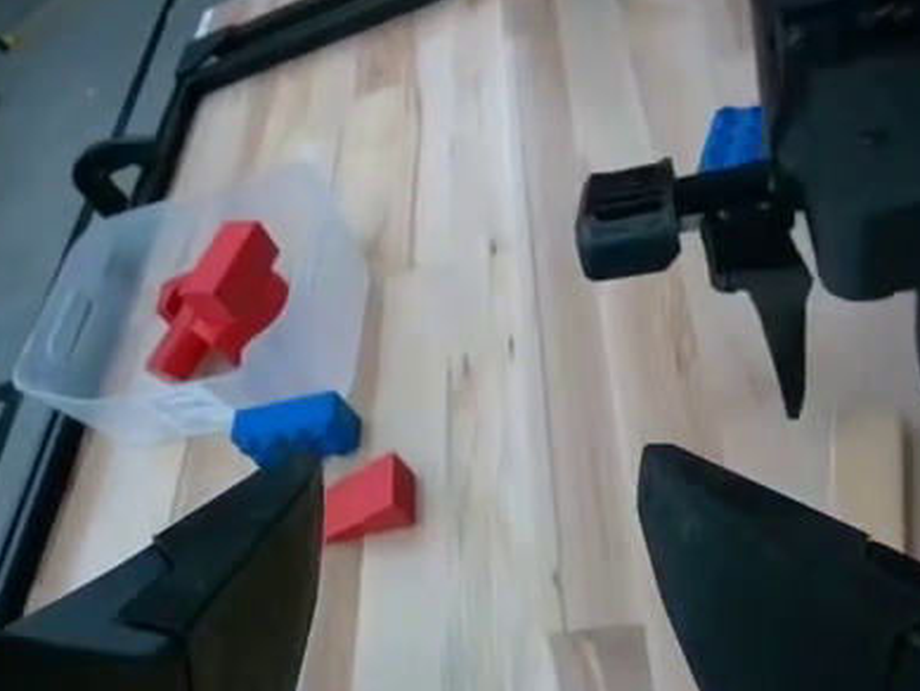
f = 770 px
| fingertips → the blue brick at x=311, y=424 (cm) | 30.2 |
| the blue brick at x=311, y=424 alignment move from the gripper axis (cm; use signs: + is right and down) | (-6.3, 11.9) |
